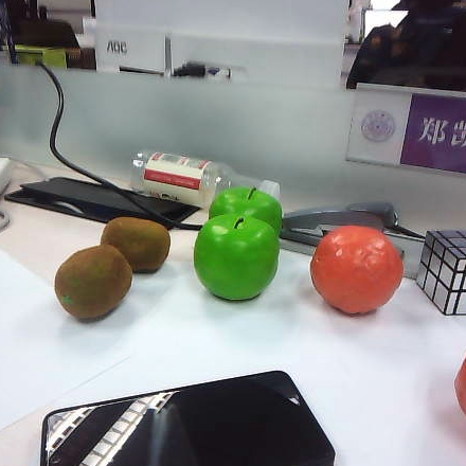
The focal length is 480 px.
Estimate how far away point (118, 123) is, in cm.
73.2
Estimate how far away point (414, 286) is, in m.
0.478
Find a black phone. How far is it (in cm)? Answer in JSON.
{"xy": [189, 434], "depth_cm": 29.4}
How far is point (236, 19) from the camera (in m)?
0.749
